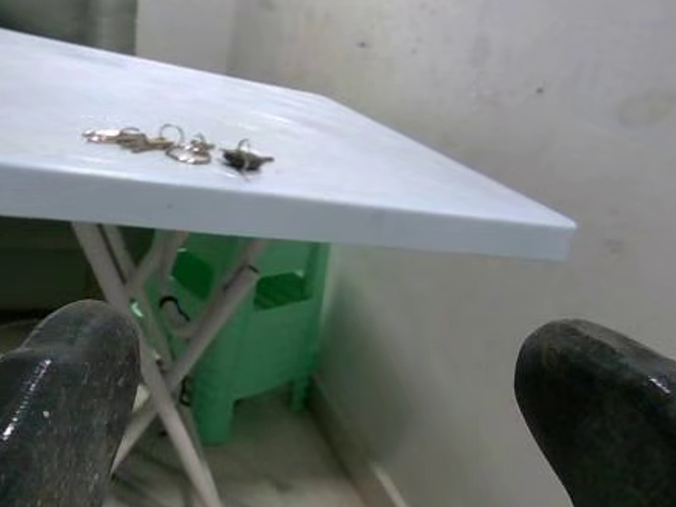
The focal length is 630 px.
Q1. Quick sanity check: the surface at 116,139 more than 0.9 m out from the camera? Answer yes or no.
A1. No.

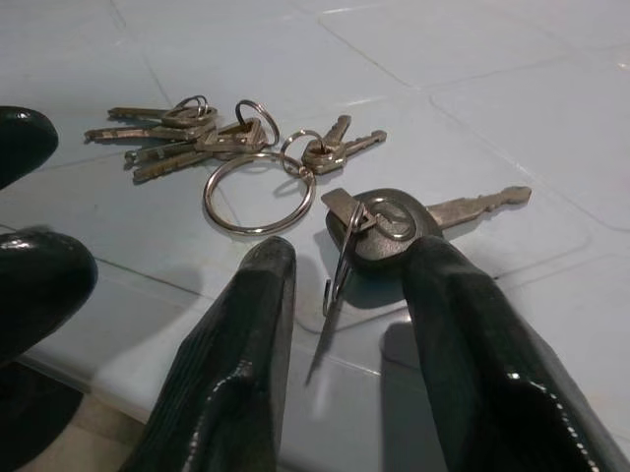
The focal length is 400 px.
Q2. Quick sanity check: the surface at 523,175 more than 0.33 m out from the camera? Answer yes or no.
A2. No.

